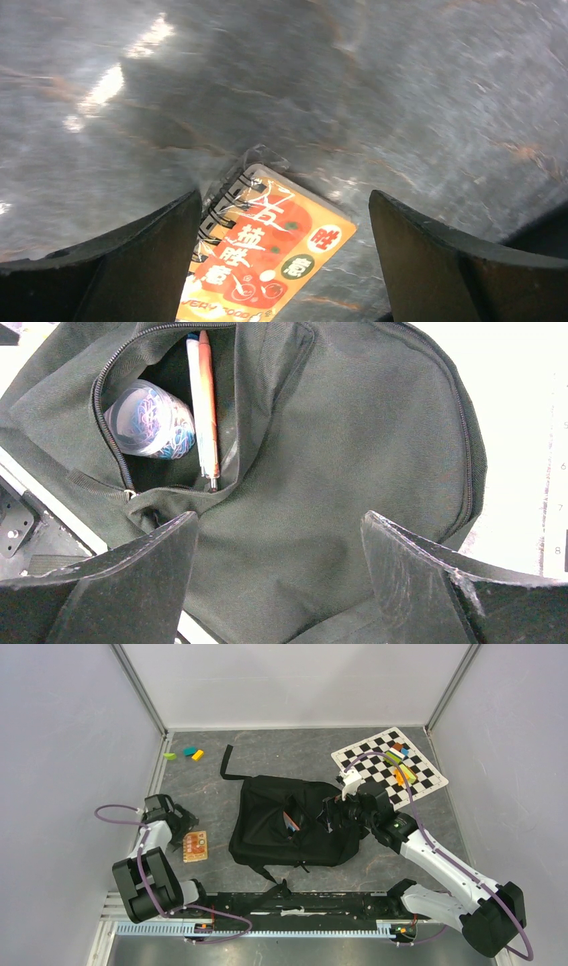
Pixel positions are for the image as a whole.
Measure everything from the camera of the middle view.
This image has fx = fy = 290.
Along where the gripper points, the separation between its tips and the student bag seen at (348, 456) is 7.7 centimetres.
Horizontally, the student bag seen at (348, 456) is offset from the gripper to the right.
